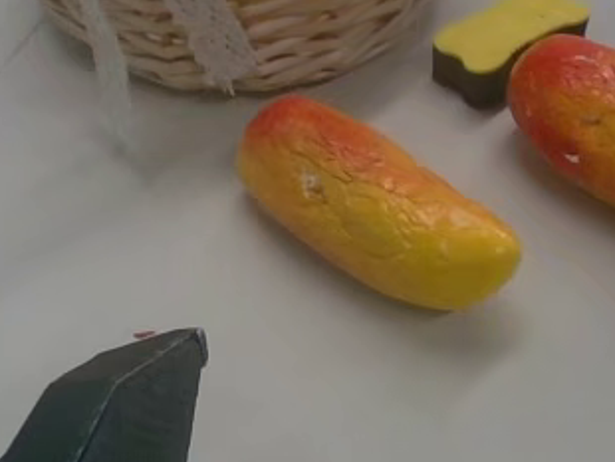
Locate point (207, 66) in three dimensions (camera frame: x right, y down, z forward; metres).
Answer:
(-0.038, -0.064, 0.318)

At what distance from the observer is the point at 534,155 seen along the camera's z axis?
308 mm

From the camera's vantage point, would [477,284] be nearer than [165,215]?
Yes

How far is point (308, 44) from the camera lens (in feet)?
1.043

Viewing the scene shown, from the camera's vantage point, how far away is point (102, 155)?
330mm

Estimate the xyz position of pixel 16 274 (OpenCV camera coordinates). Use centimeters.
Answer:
(-10.4, 1.6, 29.3)

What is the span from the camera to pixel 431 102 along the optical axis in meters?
0.334

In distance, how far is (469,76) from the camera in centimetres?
31.6

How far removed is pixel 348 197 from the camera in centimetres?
24.4

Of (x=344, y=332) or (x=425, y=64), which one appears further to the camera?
(x=425, y=64)

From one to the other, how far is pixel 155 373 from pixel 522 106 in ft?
0.733

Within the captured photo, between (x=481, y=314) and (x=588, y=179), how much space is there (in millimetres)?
59

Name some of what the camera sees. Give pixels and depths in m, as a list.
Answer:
- mangoes (373, 203): 0.239 m

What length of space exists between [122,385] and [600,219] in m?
0.244

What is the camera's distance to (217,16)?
11.79 inches

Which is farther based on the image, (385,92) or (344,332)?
(385,92)

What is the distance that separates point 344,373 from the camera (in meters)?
0.253

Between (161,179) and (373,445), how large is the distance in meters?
0.141
